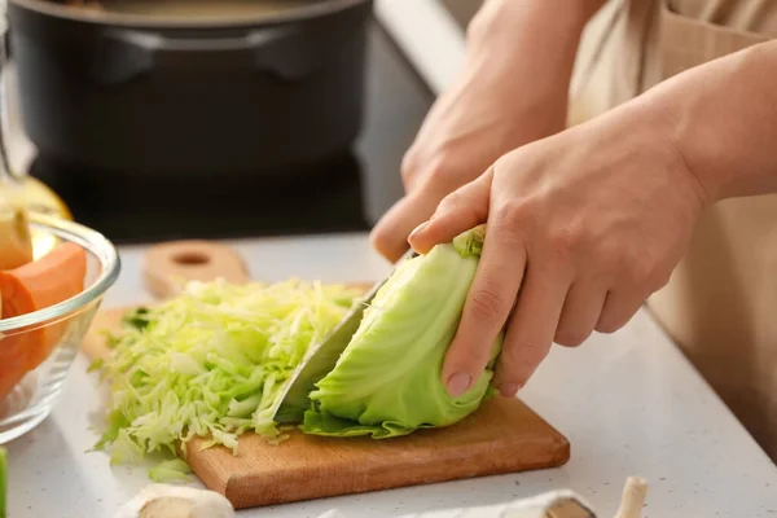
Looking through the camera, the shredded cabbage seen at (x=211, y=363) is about 41.5 in away.
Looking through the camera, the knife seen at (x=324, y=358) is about 40.3 in away.
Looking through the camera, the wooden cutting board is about 39.3 in away.
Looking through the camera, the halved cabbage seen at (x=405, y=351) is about 39.1 in away.
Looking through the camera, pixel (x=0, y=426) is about 40.2 in away.
